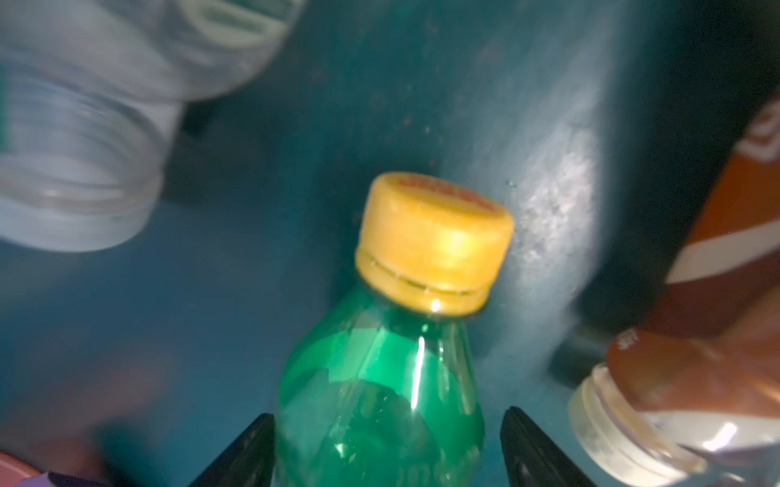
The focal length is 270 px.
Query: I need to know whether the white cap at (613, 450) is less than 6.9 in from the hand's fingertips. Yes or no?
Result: Yes.
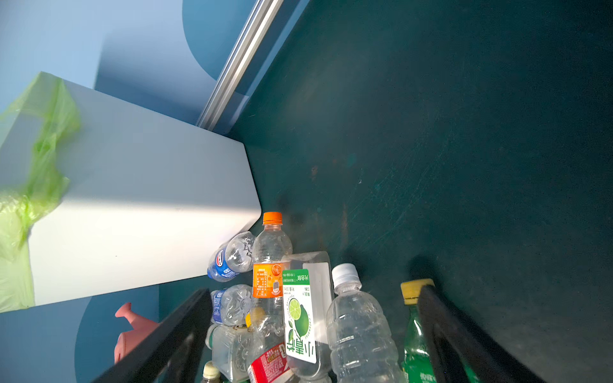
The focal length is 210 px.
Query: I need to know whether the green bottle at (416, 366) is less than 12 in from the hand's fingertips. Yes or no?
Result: Yes.
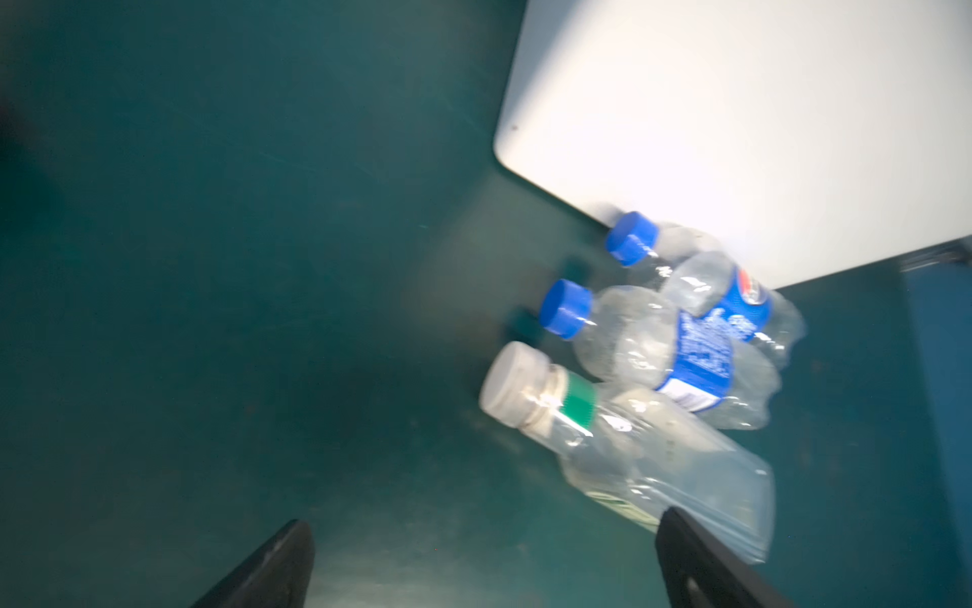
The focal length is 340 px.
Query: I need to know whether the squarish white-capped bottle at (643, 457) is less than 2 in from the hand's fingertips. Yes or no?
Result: No.
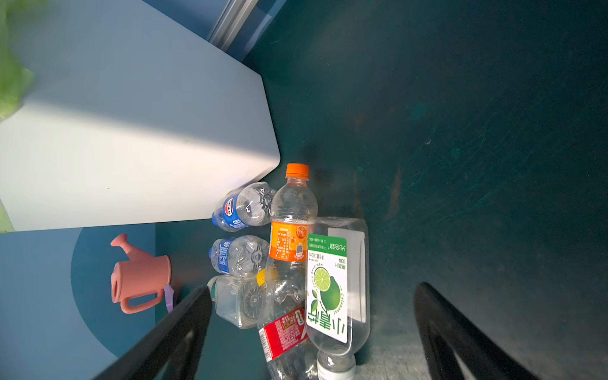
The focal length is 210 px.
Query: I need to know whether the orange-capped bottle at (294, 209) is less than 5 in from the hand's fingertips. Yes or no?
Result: No.
